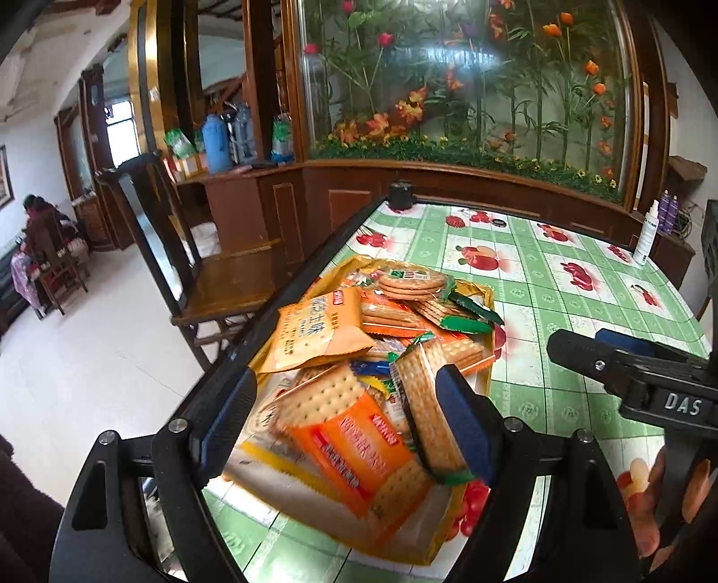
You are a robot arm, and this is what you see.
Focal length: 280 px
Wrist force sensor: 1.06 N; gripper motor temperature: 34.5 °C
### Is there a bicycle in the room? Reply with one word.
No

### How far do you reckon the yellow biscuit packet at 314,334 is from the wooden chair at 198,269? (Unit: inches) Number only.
39.4

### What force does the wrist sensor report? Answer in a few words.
1.06 N

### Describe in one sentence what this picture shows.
A gripper reaches toward a pile of packaged biscuits and crackers on a table with a green and white fruit-patterned cover, with a wooden chair and a floral glass panel behind it.

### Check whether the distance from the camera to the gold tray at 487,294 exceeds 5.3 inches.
yes

